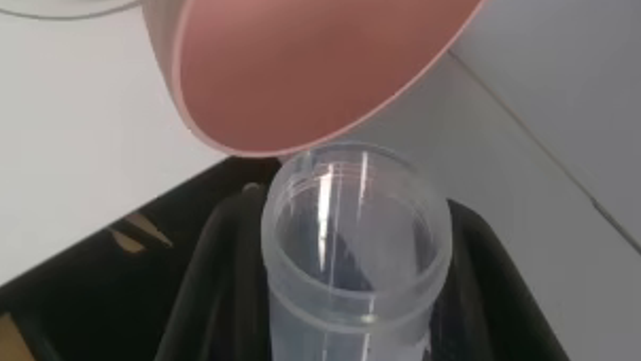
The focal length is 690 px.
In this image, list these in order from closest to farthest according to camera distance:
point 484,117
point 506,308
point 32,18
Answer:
1. point 506,308
2. point 32,18
3. point 484,117

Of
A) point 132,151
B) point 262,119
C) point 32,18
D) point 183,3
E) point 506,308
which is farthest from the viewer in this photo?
point 132,151

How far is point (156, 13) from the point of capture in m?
0.22

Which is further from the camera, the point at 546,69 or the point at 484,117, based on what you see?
the point at 484,117

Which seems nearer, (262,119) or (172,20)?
(172,20)

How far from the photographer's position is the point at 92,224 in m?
0.38

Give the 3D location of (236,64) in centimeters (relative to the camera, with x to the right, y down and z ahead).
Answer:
(-3.6, -4.8, 29.5)

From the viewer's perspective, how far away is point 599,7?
1.124ft

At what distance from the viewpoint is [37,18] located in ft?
0.86

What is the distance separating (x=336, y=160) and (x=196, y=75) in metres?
0.16

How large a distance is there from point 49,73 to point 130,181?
0.328 feet

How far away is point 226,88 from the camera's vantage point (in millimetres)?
283

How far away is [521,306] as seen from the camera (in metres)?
0.10

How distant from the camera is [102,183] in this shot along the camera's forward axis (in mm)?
360

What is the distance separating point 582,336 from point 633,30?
0.22 metres

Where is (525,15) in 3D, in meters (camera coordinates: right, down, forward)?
(0.111, -0.089, 0.392)

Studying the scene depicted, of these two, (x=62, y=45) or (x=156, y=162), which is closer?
(x=62, y=45)

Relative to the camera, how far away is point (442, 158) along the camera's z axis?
0.51 meters

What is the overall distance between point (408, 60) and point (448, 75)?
0.17 metres

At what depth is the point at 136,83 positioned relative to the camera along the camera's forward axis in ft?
1.05

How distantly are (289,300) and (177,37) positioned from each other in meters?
0.12

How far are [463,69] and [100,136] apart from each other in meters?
0.24

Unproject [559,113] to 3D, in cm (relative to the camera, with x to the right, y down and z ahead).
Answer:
(13.6, -3.7, 40.5)
